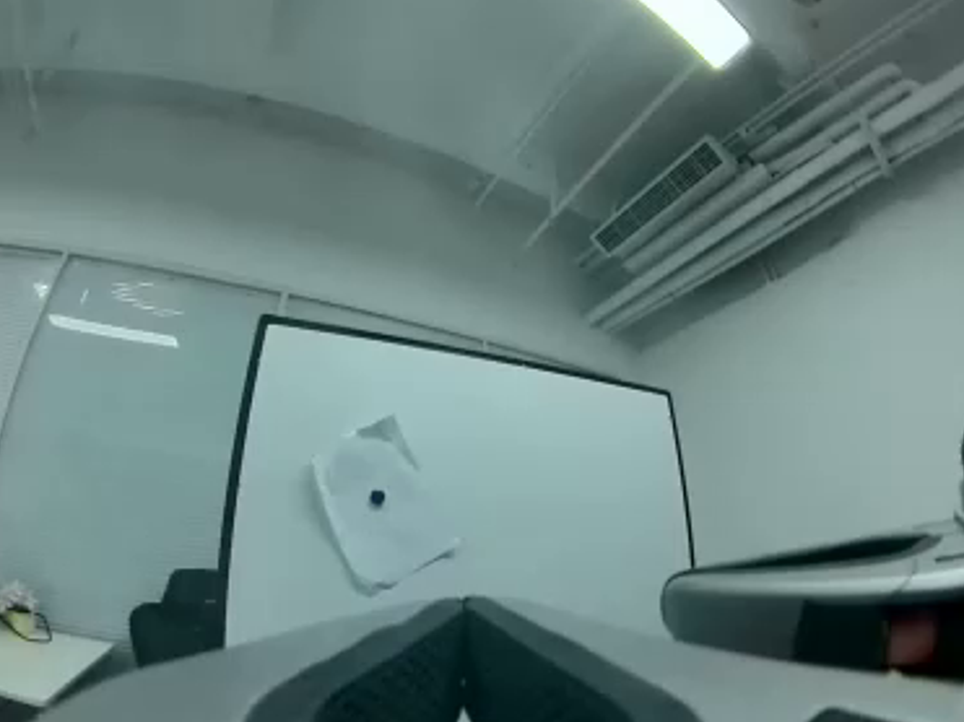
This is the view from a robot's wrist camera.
Question: Tell me if the paper would slide into a 8.7 centimeters opening without touching the sides. Answer yes or no.
Answer: No.

Question: Which is farther out, the white whiteboard at pixel (554, 479) or the paper?
Answer: The white whiteboard.

Question: I need the actual distance from the white whiteboard at pixel (554, 479) to the paper at pixel (388, 525), not the on-screen one. A rough figure will do.
Answer: Around 41 centimeters.

Question: how long is the paper
A rough figure will do.
Answer: Around 29 centimeters.

